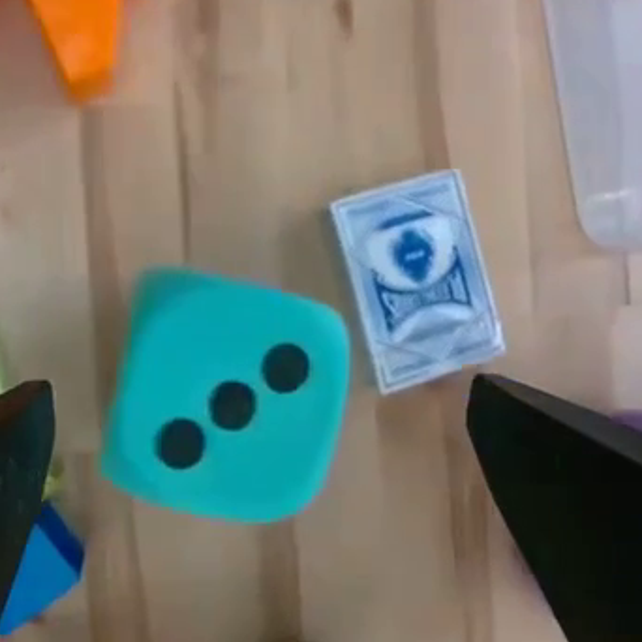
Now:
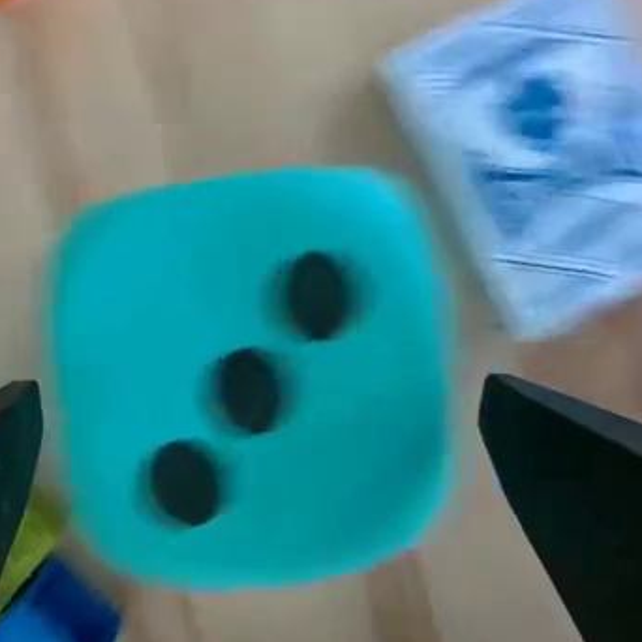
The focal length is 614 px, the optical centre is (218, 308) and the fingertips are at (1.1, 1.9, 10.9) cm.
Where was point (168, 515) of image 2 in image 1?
[164, 460]
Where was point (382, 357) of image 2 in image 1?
[312, 398]
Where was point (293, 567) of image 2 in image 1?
[232, 504]
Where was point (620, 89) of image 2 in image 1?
[459, 249]
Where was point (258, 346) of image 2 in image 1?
[245, 382]
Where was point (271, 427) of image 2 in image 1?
[238, 427]
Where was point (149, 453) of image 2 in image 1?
[168, 421]
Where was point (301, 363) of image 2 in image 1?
[265, 395]
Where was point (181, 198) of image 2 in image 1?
[223, 290]
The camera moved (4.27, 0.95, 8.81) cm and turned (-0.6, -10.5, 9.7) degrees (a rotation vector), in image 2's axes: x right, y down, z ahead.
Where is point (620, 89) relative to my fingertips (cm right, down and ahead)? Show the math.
Match in image 1: (459, 249)
Lens distortion: small
With the camera's turn undone = (459, 249) rotated by (0.6, 10.5, -9.7) degrees = (585, 183)
Shift in y = 183 - 89 = 94 px
Pixels from centre = 183 - 308 = -125 px
Depth = (focal length · move down - pixels from centre · move ahead) / shift = (614 · 0.95 - (-125) · 8.81) / 94 = (583.3 - (-1101.25)) / 94 = 1684.55 / 94 = 17.9 cm
Right of the camera ≈ 11.9 cm
Down from the camera ≈ -6.5 cm
Offset = (right, down, depth) - fingertips = (11.9, -6.5, 17.9) - (1.1, 1.9, 10.9) = (10.8, -8.4, 7.0) cm
Between the fingers? no
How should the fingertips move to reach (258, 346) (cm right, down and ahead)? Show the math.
Match in image 1: (245, 382)
Lens distortion: small
With the camera's turn undone = (245, 382) rotated by (0.6, 10.5, -9.7) degrees = (371, 362)
Shift in x = 371 - 258 = 113 px
Pixels from centre = 371 - 218 = 153 px
Depth = (focal length · move right - pixels from centre · move ahead) / shift = (614 · 4.27 - 153 · 8.81) / 113 = (2621.78 - 1347.93) / 113 = 1273.85 / 113 = 11.3 cm
Right of the camera = (x - centre x) · depth / focal length = (258 - 218) · 11.3 / 614 = 0.7 cm
Down from the camera = (y - centre y) · depth / focal length = (346 - 308) · 11.3 / 614 = 0.7 cm
Offset = (right, down, depth) - fingertips = (0.7, 0.7, 11.3) - (1.1, 1.9, 10.9) = (-0.4, -1.2, 0.4) cm
Between the fingers? maybe
